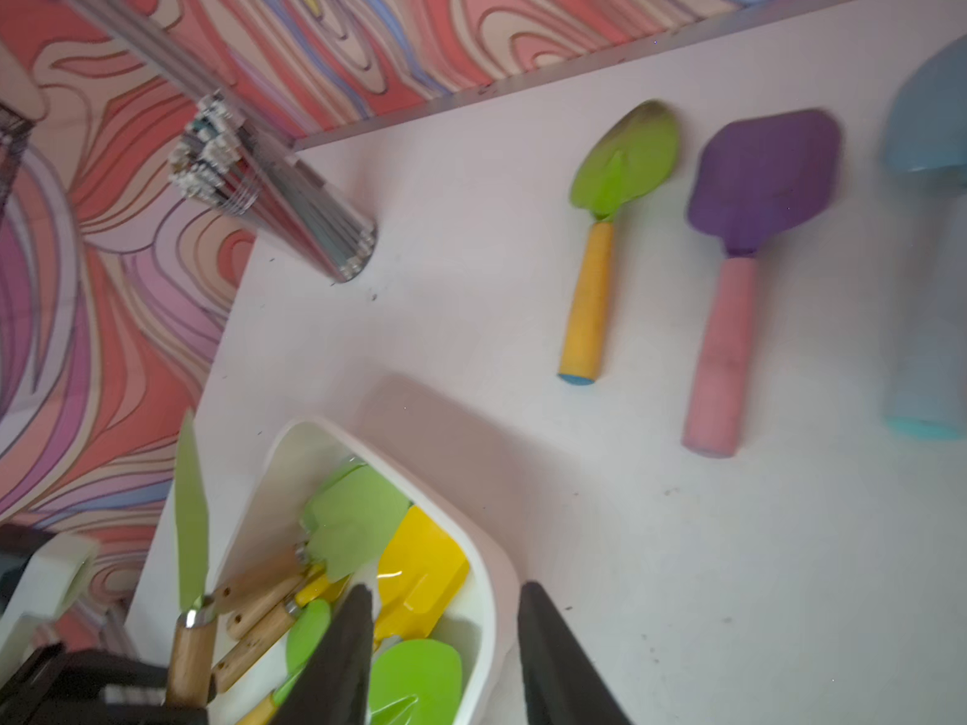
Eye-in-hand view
Move the jaws to point at the purple shovel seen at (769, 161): how far each way (centimeters)?
Answer: right by 18.8 centimetres and up by 8.2 centimetres
What's the along-axis gap between the gripper tips and the purple shovel (centimeters)?
Answer: 20.5 centimetres
